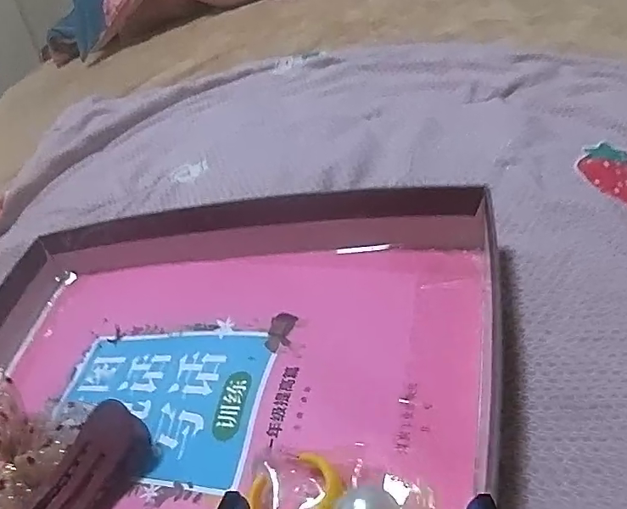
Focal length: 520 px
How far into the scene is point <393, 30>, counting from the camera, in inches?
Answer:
25.0 inches
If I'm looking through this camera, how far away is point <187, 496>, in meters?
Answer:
0.192 meters
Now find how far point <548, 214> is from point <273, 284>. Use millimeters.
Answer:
156 millimeters
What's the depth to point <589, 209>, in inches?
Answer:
10.4 inches
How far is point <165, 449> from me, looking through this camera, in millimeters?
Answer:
214 millimeters
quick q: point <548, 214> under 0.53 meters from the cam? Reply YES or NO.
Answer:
YES
